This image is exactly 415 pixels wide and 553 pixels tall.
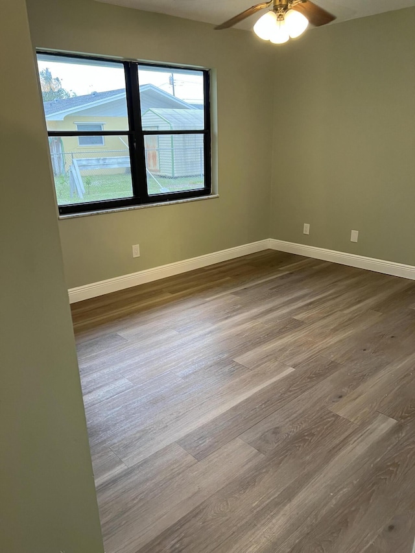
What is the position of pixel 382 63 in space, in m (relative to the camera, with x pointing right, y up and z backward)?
(1.62, 1.97, -3.65)

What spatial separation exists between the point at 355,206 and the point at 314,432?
290 centimetres

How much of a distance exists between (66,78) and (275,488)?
320cm

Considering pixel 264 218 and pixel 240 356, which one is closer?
pixel 240 356

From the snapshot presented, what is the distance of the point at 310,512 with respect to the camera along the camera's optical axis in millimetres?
1496

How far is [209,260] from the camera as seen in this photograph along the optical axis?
14.7 feet

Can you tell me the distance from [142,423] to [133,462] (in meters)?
0.26

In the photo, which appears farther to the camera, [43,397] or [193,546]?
[193,546]

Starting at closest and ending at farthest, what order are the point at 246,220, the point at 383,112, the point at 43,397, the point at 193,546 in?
the point at 43,397 → the point at 193,546 → the point at 383,112 → the point at 246,220

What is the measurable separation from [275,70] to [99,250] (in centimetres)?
288

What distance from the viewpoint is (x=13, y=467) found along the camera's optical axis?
2.80 feet

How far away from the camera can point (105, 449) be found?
184cm

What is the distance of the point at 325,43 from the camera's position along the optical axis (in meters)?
3.98

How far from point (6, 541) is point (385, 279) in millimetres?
3790

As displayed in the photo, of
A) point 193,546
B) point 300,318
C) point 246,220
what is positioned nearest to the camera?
point 193,546

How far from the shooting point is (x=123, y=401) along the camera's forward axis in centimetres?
218

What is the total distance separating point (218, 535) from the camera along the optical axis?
4.65ft

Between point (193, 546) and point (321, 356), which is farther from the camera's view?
point (321, 356)

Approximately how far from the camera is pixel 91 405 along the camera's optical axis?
2.15 meters

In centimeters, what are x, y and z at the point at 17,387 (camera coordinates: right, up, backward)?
(-39, -23, -81)

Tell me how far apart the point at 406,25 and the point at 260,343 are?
10.0ft

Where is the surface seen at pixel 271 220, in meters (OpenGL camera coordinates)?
(0.81, 0.71, -5.00)

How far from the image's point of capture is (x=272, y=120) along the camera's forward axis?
15.2 feet
